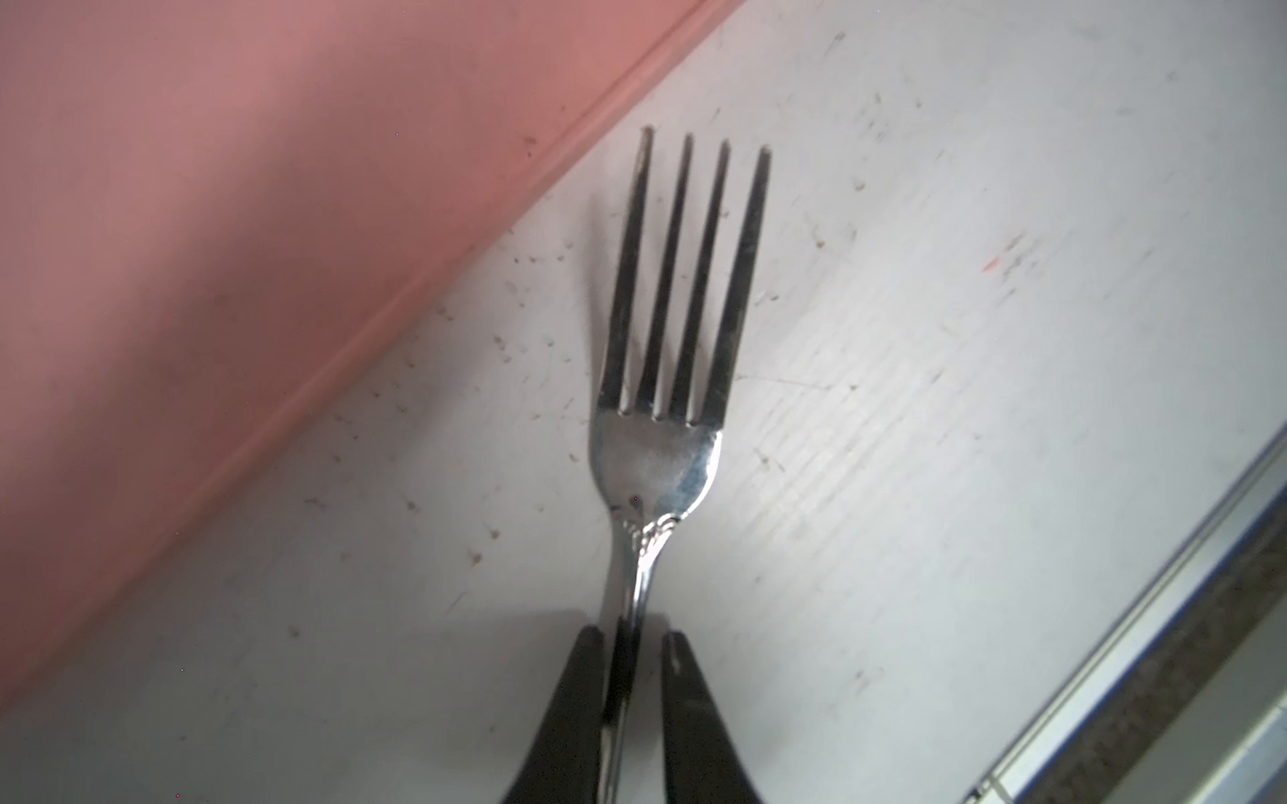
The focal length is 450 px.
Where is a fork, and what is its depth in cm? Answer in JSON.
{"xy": [654, 447], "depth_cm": 9.2}
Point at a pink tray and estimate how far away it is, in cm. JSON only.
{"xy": [265, 165], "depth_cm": 9.0}
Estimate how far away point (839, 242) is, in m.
0.10
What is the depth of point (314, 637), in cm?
9.6
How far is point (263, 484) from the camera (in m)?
0.09
